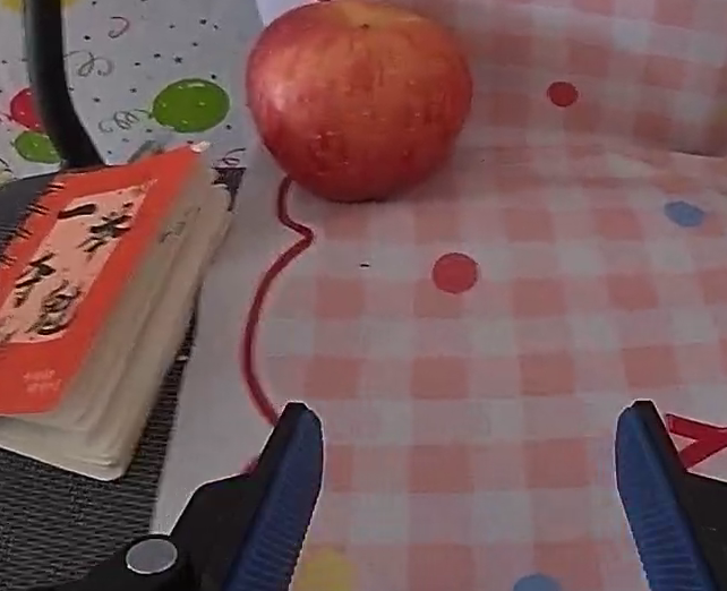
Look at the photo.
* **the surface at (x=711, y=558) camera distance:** 7.4 centimetres
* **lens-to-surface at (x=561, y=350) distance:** 19.7 centimetres
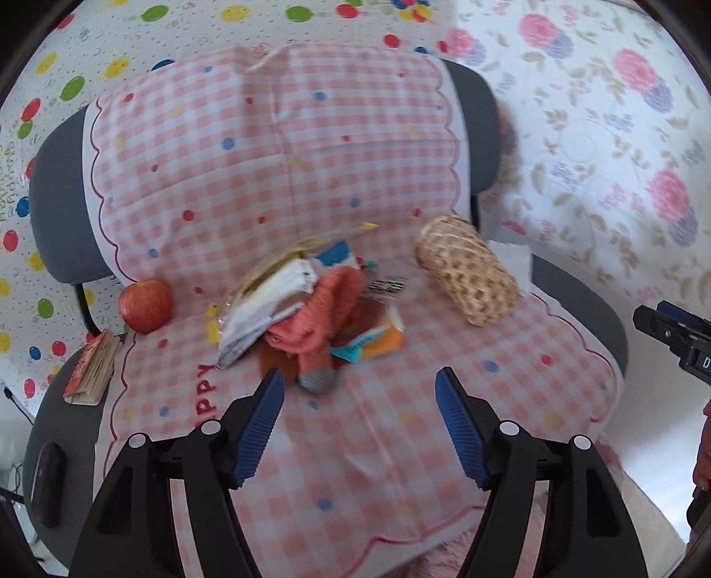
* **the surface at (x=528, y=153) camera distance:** 49.8 centimetres
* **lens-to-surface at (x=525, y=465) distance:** 5.3 centimetres
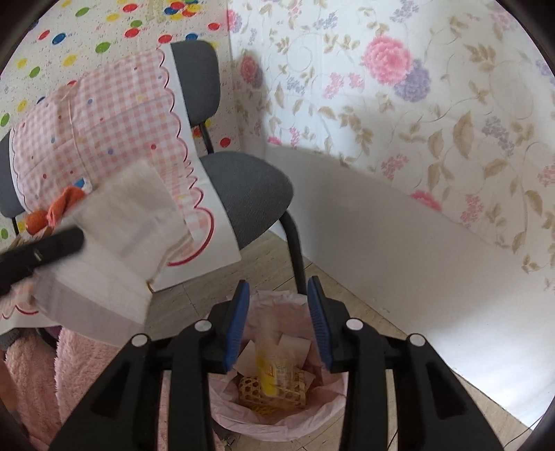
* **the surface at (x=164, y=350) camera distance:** 6.4 centimetres
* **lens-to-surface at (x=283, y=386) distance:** 32.9 centimetres
